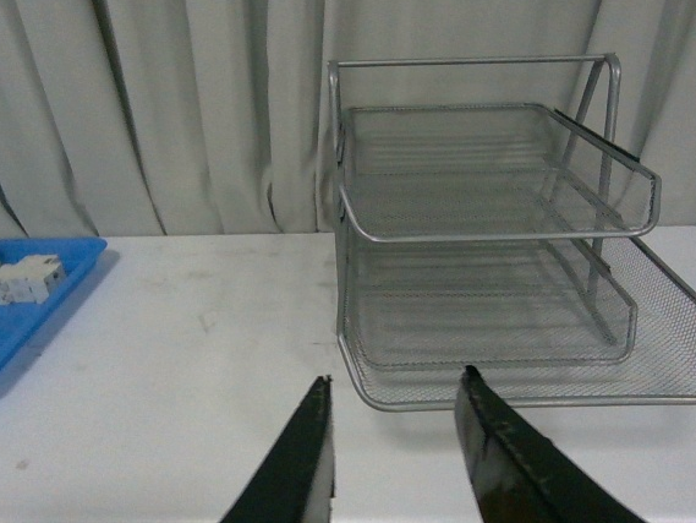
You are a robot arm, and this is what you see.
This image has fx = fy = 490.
In camera coordinates, the point at (182, 5) has a depth of 0.579 meters.
The distance from the point at (363, 80) to the point at (248, 283) is 0.309 meters.
Looking through the camera, the point at (45, 517) is about 0.350 meters away.
